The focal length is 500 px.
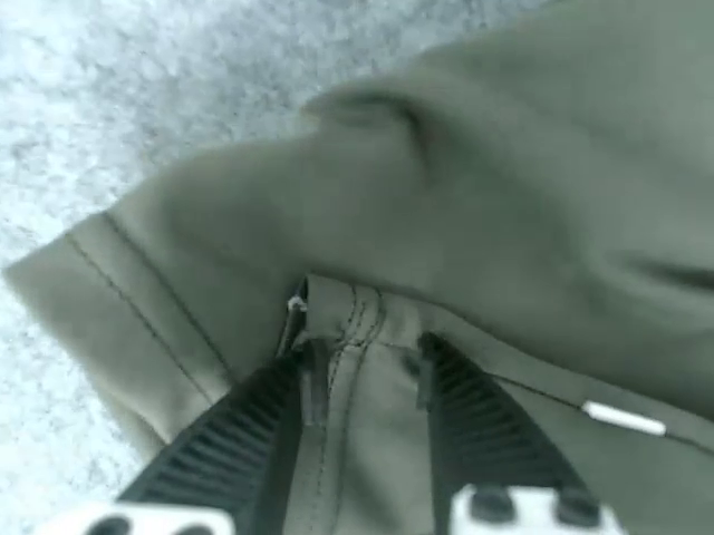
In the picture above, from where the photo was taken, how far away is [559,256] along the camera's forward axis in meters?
0.12

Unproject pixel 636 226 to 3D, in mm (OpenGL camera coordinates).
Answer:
(67, 10, -120)

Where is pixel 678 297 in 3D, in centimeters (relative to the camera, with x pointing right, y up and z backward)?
(7.9, -0.7, -12.3)

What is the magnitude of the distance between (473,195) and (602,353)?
54 millimetres

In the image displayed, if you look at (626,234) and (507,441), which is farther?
(626,234)

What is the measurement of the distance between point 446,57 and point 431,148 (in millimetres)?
20

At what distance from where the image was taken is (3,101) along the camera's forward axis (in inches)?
4.94

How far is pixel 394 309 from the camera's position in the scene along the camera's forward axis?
0.13 metres

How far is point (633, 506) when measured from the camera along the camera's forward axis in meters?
0.13

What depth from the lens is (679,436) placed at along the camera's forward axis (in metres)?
0.13

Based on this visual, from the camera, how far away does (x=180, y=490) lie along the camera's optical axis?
0.268 feet

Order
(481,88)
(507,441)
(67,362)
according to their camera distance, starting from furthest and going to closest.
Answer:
(67,362) → (481,88) → (507,441)

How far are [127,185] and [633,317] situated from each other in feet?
0.44

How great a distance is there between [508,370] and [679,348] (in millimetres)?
43

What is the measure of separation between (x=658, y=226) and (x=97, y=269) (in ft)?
0.44

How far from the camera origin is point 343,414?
0.13 m

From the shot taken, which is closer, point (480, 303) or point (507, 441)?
point (507, 441)

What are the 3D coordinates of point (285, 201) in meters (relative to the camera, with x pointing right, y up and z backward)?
(-0.017, 0.016, -0.122)

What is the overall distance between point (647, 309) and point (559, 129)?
1.96 inches

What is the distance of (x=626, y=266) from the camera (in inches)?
4.84

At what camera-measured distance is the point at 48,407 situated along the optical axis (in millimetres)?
150

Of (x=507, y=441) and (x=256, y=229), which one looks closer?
(x=507, y=441)

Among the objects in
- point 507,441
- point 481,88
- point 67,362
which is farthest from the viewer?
point 67,362
